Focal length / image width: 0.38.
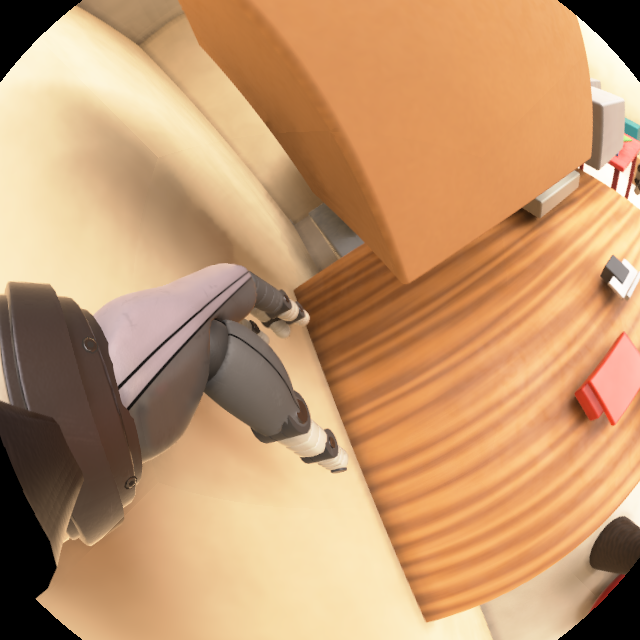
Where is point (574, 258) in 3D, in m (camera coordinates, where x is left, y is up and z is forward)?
(-0.556, 0.134, 0.298)

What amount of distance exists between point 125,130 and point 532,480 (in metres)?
0.860

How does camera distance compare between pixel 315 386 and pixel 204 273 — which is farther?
pixel 315 386

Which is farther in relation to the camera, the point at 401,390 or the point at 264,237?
the point at 264,237

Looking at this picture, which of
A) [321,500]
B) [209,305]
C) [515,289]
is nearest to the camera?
[209,305]

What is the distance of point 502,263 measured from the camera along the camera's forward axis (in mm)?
398

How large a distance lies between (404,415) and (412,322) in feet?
0.593

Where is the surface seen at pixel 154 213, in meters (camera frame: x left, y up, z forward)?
(0.206, 0.133, 0.229)

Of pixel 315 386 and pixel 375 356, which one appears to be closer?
pixel 315 386

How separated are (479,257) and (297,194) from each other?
7.361ft

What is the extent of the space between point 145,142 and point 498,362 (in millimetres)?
744

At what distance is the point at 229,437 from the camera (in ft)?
0.554

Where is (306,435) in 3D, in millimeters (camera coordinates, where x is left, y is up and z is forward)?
(6, -52, 99)

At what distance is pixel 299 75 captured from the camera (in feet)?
0.288

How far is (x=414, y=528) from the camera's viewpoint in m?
0.254

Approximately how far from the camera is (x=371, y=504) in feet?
0.973

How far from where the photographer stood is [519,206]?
0.662ft

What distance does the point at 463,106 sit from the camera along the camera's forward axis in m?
0.112

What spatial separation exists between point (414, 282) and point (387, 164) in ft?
1.259

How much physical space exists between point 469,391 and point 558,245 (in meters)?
0.410

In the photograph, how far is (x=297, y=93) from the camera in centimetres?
10.9

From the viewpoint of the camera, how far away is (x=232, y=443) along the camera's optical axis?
167mm

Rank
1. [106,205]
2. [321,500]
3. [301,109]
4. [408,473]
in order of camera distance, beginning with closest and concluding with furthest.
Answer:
[301,109]
[106,205]
[321,500]
[408,473]
